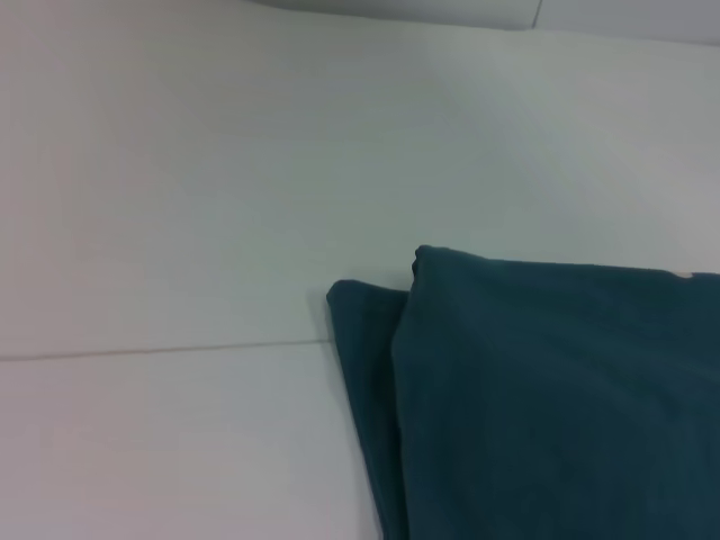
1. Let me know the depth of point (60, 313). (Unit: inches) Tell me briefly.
The photo places point (60, 313) at a depth of 13.1 in.
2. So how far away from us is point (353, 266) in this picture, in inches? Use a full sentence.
As far as I can tell, point (353, 266) is 15.8 in from the camera.
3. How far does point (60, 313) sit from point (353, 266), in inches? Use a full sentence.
A string stretched from point (353, 266) to point (60, 313) would measure 6.3 in.
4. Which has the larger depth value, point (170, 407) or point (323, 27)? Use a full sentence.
Out of point (170, 407) and point (323, 27), the one further from the camera is point (323, 27).
